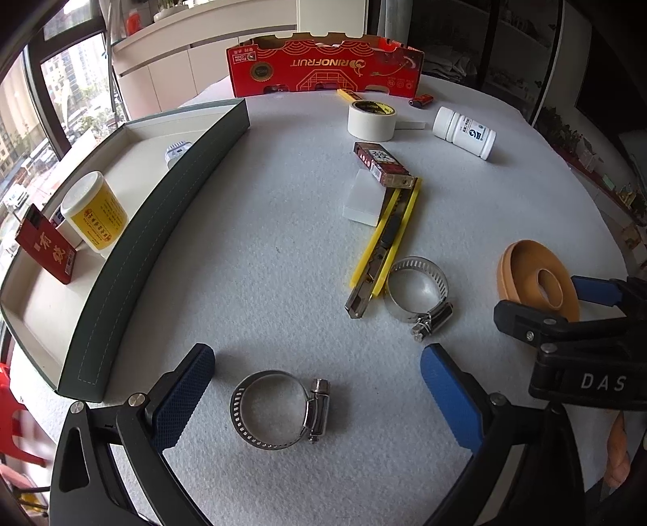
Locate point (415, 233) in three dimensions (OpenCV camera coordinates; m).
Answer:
(0.063, -0.028, 0.151)

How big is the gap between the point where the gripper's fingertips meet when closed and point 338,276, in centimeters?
3.7

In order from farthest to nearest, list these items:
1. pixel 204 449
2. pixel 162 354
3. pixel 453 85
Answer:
1. pixel 453 85
2. pixel 162 354
3. pixel 204 449

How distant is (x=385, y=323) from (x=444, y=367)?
0.042 m

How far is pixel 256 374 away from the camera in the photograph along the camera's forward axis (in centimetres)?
10.5

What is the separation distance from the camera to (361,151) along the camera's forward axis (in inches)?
7.01

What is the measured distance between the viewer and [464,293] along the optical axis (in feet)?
0.422

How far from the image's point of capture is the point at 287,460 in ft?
0.284

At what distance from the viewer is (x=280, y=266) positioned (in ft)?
0.452

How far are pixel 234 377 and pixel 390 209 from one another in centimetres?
13.3

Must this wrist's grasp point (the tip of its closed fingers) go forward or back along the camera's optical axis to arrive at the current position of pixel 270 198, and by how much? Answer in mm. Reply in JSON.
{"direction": "forward", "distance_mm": 36}

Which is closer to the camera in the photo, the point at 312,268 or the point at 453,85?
the point at 312,268

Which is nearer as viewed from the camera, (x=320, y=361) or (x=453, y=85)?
(x=320, y=361)

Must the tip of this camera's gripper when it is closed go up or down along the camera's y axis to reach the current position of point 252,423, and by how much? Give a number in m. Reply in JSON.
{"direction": "down", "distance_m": 0.032}

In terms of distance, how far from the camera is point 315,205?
0.163m

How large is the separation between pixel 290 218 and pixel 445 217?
11.0 centimetres

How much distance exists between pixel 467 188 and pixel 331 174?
122mm

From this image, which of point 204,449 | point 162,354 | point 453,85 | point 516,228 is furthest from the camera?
point 453,85

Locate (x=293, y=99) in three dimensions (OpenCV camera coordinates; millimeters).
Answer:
(-33, -245, 280)

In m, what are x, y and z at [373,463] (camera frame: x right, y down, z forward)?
(0.025, 0.083, 0.085)

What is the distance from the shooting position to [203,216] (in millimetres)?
160

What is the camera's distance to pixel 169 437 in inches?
2.36

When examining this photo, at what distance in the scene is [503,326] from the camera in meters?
0.110

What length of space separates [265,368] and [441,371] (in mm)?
78

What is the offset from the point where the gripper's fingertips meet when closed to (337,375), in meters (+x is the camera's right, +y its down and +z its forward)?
(0.009, 0.011, -0.023)

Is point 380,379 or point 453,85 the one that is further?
point 453,85

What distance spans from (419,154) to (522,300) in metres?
0.159
